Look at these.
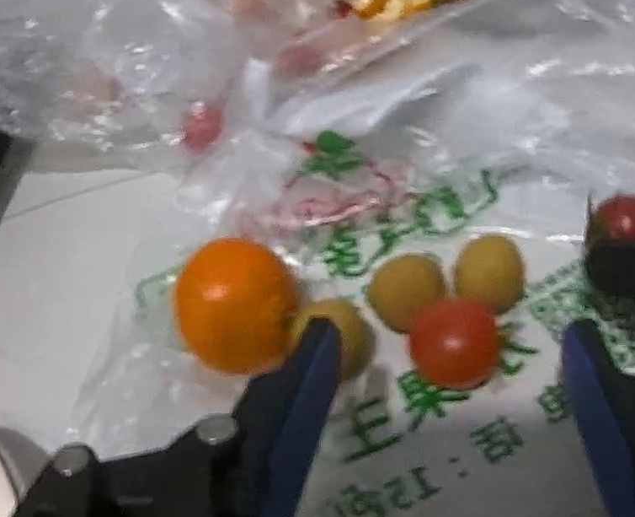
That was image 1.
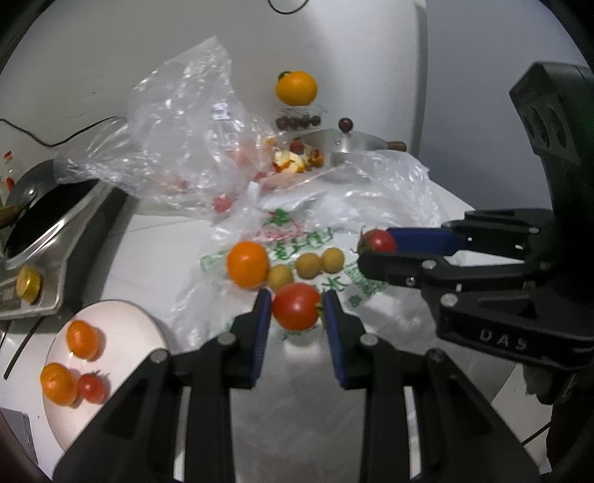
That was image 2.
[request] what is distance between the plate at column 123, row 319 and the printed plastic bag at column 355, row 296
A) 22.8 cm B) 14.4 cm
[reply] A)
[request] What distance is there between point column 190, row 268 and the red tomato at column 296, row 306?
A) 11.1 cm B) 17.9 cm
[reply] B)
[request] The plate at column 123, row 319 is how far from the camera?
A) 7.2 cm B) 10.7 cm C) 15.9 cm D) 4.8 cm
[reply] C)
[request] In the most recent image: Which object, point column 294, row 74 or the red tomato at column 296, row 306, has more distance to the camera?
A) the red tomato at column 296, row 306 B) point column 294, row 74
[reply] B)
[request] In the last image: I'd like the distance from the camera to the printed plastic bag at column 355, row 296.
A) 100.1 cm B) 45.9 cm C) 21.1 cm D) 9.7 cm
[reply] C)
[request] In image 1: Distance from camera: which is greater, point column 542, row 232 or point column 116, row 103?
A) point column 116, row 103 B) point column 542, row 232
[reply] A)
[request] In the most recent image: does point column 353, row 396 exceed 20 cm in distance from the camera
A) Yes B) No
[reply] B)
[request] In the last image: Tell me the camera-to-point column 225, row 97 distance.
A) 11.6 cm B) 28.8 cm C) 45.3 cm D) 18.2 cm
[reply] B)
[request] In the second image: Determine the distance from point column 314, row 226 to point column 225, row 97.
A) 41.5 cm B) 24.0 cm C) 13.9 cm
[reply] B)
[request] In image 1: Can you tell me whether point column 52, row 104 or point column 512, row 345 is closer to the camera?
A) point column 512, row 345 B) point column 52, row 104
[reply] A)
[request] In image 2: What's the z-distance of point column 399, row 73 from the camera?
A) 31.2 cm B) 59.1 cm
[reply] B)
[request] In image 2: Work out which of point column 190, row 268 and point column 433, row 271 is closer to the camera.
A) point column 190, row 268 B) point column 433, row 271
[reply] B)
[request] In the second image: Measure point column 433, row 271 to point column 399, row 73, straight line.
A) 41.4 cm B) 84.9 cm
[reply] B)
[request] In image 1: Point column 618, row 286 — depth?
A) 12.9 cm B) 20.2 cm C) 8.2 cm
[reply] A)
